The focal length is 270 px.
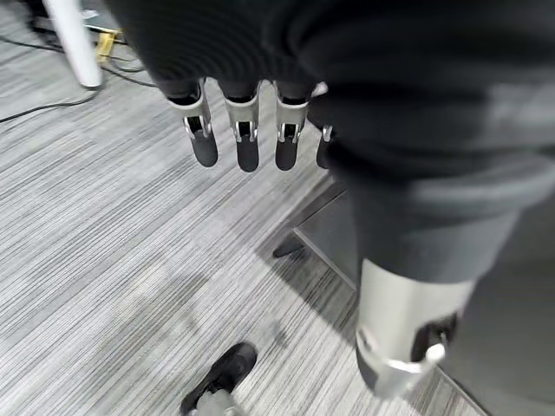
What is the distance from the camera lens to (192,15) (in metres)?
0.061

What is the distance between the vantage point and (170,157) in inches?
27.99

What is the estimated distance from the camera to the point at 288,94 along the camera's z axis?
0.415ft

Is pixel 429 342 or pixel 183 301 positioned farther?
pixel 183 301

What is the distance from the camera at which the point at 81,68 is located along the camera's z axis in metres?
0.731

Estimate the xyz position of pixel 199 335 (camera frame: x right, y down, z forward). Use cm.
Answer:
(-17.8, 24.2, 58.7)

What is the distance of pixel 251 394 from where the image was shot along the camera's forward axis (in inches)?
22.58

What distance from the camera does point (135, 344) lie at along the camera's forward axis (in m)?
0.556

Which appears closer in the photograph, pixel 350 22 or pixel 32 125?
pixel 350 22

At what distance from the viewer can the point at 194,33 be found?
2.64 inches

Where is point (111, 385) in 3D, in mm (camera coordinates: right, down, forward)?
(-330, 312, 526)

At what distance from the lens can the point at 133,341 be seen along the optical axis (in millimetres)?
556

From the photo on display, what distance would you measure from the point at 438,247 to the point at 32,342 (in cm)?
71.9

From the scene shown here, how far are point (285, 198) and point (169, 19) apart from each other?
69.3 cm

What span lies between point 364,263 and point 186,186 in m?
0.663

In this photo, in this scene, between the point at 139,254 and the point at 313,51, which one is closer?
the point at 313,51

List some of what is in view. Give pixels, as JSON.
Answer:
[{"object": "grey striped floor", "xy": [103, 261]}]

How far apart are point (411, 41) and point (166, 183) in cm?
71.3
